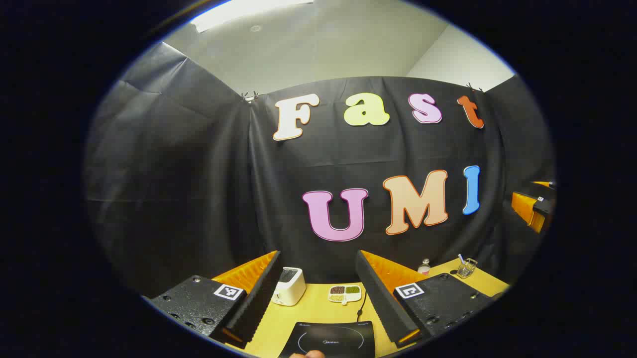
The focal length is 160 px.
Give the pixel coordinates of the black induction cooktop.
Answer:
[330,338]

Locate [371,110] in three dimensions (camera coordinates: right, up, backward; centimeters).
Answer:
(27.7, 41.6, -71.7)

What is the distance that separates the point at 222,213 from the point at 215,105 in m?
0.601

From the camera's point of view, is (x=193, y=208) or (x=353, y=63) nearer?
(x=193, y=208)

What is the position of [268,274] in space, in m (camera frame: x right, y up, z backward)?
(-0.042, -0.090, -0.108)

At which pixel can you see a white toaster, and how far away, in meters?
[288, 286], 0.496 meters

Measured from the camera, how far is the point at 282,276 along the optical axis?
1.890 ft

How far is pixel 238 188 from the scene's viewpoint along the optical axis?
72.8cm

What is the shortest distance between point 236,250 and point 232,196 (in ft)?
0.964

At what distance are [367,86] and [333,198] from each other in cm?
73.6

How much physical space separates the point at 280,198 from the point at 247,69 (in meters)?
1.463

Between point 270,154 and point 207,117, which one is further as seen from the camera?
point 270,154

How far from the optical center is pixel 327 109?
765 millimetres

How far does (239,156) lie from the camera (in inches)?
30.31

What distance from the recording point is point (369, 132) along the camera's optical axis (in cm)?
71.4

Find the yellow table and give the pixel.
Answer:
(308, 311)

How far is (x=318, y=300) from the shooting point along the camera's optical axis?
0.536 metres

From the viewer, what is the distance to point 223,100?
64.4 centimetres

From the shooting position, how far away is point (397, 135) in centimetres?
68.2

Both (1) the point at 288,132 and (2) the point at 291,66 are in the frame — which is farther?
(2) the point at 291,66
